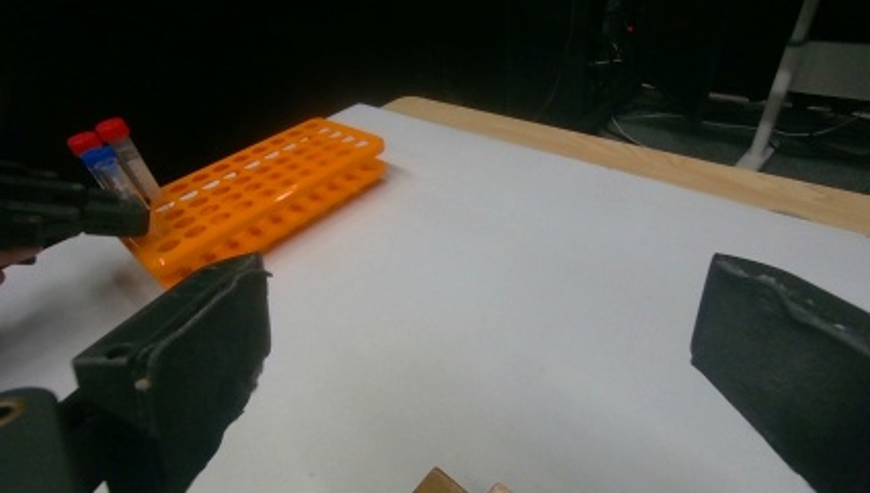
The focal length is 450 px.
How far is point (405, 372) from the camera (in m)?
0.28
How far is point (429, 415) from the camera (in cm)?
25.9
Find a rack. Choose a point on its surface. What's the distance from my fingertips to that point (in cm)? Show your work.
Where the fingertips would meet: at (469, 272), depth ≈ 11.2 cm
Rack: at (259, 190), depth ≈ 40.0 cm
Forward = object depth − fingertip depth = 40.0 − 11.2 = 28.8 cm
Right of the fingertips ≈ -16.6 cm
Down from the fingertips ≈ -5.7 cm
Distance = √(forward² + right² + down²) = √(28.8² + (-16.6)² + (-5.7)²) = 33.7 cm
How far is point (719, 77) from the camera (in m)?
1.78
